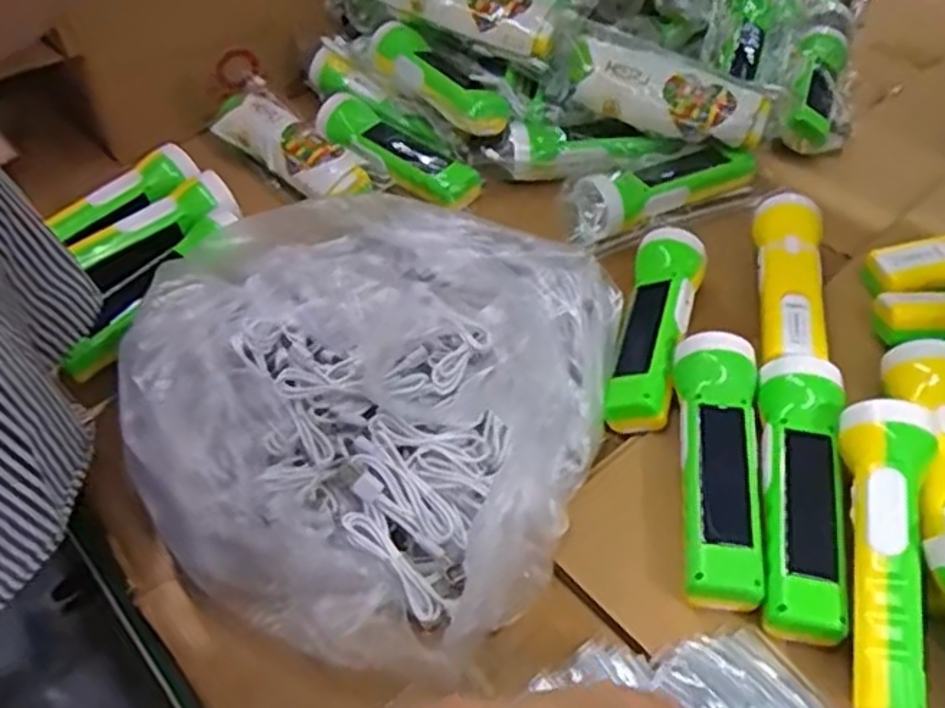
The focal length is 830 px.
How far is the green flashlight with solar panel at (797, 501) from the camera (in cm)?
48.6
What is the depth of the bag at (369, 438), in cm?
51.4
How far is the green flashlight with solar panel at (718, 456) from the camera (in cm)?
48.6
